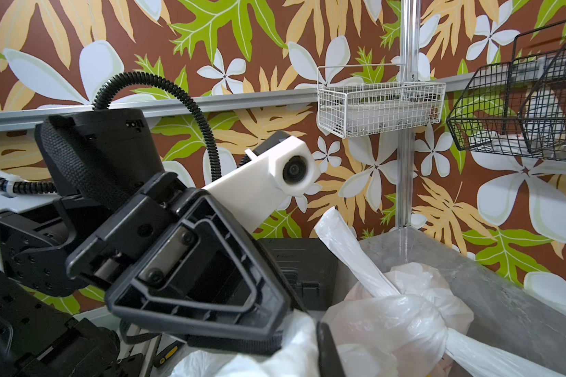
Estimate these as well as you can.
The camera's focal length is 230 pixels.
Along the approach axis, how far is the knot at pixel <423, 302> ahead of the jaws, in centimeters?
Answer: 12.0 cm.
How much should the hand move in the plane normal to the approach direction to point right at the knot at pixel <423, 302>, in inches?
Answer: Right by 4.7 in; down by 4.5 in.
